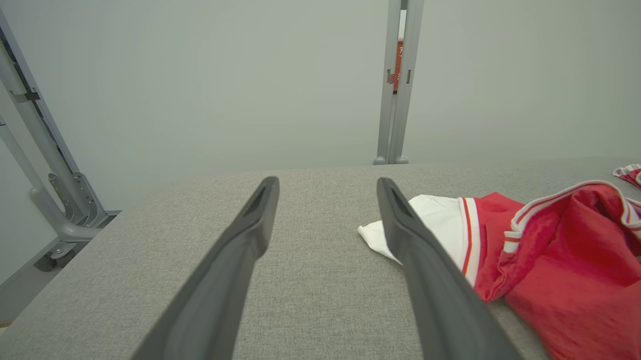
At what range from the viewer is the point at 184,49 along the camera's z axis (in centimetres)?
61.8

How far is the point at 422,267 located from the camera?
0.069 m

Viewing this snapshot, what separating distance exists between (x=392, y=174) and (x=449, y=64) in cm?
41.5

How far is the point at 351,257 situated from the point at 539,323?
163mm

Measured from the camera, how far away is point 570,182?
383 millimetres

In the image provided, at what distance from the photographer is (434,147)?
2.478ft

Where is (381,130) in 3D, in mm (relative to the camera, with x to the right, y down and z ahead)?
(187, -127, 735)

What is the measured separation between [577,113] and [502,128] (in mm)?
233

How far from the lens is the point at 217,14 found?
1.908 ft

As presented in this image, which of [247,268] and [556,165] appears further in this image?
[556,165]

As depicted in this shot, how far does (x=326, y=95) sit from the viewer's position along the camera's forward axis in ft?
2.241

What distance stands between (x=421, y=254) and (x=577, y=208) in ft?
0.771

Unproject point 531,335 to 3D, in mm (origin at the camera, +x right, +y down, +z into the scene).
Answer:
(173, 134, 189)

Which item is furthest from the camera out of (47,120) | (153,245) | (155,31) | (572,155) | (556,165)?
(572,155)

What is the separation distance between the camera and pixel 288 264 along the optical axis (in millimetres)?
262

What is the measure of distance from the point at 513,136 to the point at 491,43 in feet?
0.979

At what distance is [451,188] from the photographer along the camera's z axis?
1.231ft

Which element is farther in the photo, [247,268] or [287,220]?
[287,220]

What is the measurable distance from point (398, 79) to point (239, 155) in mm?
520

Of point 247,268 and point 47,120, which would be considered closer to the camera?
point 247,268

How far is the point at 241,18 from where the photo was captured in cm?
58.8

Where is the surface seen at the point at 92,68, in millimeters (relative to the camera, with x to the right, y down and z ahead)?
(-614, -280, 630)

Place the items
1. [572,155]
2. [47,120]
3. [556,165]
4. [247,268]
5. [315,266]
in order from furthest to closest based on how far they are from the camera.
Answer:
[572,155] > [47,120] > [556,165] > [315,266] > [247,268]
